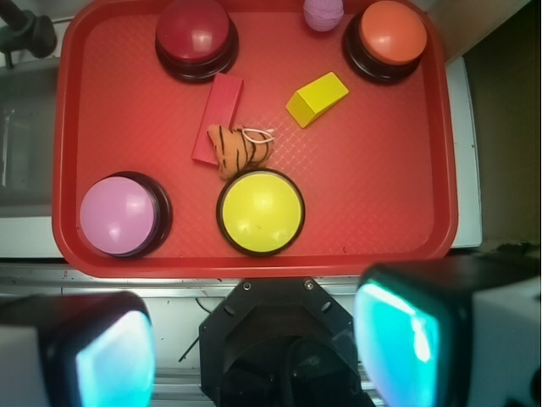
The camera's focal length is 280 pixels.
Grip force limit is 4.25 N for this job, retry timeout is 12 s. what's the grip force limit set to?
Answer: 4.25 N
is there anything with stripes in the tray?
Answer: Yes, there is.
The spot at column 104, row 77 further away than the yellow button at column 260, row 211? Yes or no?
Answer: Yes
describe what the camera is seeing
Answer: A view from above of a red tray holding four coloured dome buttons, a couple of blocks and small toys, with a gripper at the bottom edge.
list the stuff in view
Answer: Red, orange, pink and yellow buttons, a yellow block, a red block, a striped orange toy, a purple ball-like object, a red tray and a gripper.
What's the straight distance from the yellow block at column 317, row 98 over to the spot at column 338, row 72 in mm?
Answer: 57 millimetres
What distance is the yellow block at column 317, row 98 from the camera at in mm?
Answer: 271 millimetres
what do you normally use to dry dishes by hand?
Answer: A dish towel
